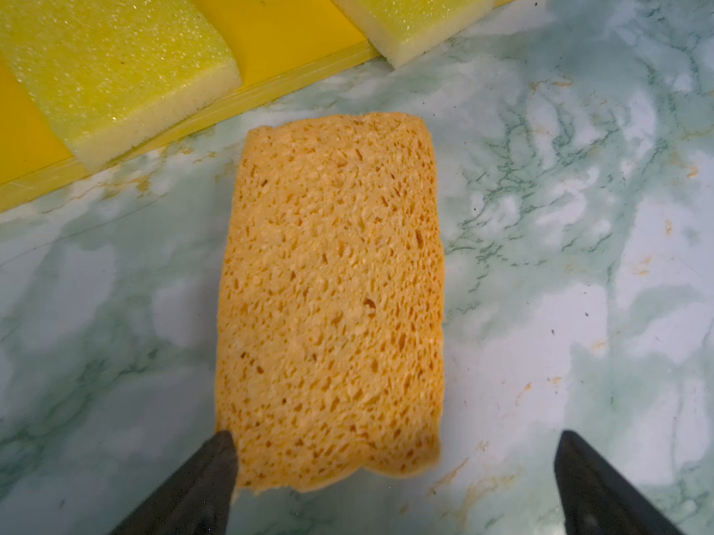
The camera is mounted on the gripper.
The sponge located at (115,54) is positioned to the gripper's left.
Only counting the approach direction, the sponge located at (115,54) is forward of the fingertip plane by 9.7 cm.
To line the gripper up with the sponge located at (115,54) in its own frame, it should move 10.7 cm to the left and 8.6 cm up.
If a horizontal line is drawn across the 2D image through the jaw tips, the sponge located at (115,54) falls above it.
